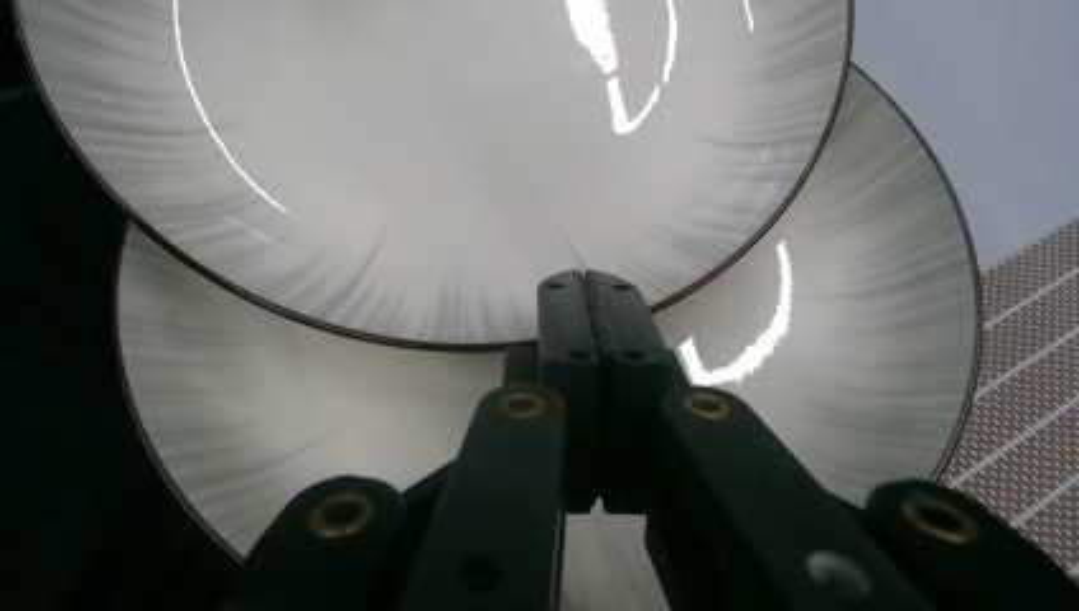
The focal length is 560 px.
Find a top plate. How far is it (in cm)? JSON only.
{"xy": [388, 159], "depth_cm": 15.4}
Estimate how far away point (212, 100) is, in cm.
13.2
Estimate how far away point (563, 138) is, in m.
0.162
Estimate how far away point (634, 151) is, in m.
0.160
